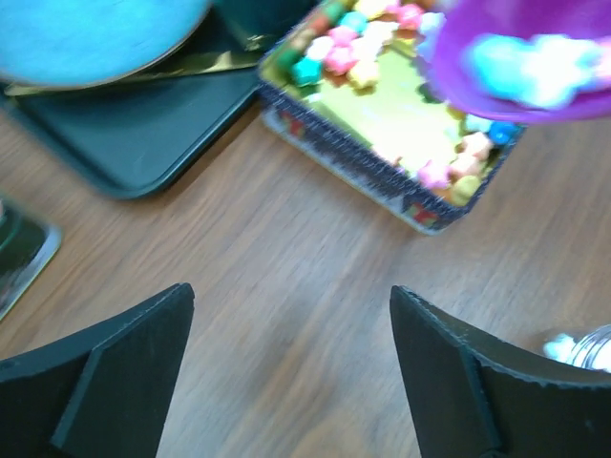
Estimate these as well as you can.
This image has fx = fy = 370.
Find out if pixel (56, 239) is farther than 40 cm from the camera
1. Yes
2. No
2. No

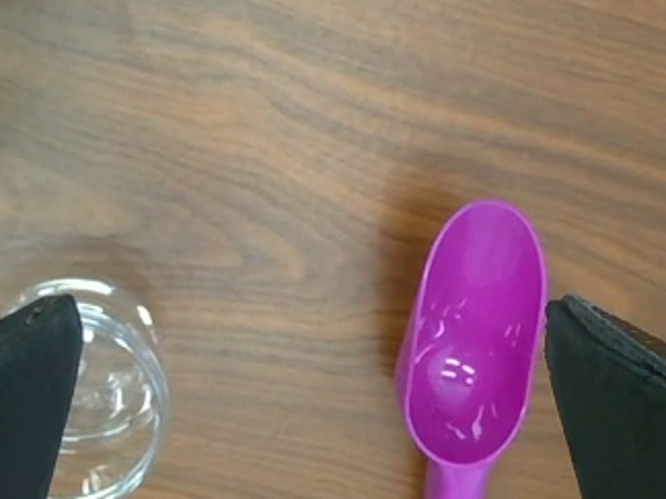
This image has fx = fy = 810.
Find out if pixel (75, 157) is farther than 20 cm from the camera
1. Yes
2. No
1. Yes

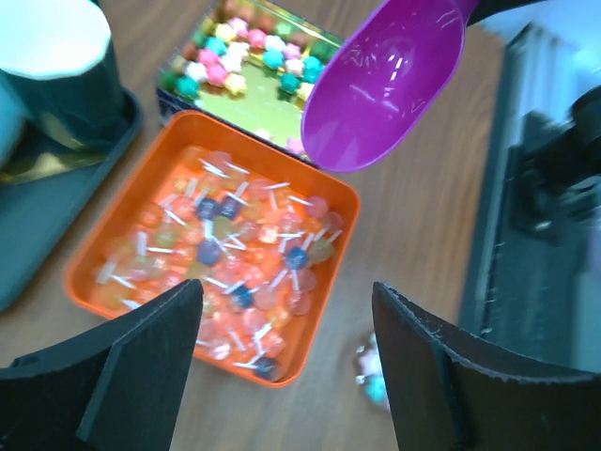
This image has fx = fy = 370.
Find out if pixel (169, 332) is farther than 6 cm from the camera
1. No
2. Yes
2. Yes

